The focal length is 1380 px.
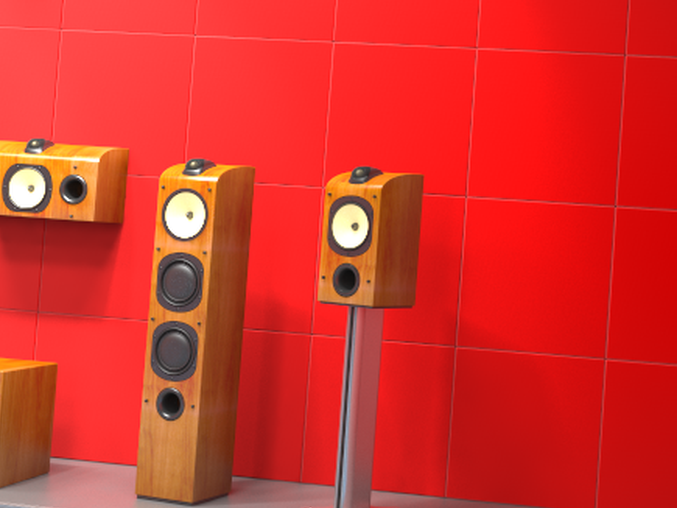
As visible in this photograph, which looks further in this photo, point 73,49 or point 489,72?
point 73,49

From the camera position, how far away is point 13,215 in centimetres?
479

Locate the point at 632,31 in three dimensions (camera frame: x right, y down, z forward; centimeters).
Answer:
(96, -73, 444)

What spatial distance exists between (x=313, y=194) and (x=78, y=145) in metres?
0.84

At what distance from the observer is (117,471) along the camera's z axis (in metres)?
4.80

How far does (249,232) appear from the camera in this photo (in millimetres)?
4456

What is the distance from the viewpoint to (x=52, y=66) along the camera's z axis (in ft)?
16.4

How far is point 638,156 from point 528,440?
1.00 meters

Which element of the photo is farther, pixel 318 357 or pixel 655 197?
pixel 318 357

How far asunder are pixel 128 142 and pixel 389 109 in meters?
0.94

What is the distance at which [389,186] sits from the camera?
4.11 m

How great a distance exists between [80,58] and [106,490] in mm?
1526

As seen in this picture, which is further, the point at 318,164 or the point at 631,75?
the point at 318,164

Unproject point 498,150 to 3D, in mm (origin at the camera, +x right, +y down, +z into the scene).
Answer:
(533, -344, 4561)

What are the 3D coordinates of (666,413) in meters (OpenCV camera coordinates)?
(1.06, 0.52, 4.41)

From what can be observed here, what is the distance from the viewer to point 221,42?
15.8 feet

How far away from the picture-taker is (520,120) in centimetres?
454

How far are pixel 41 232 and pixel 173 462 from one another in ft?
3.75

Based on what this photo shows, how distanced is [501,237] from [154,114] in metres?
1.30

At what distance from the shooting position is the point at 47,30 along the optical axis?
501 centimetres

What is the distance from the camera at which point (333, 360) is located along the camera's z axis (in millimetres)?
4716
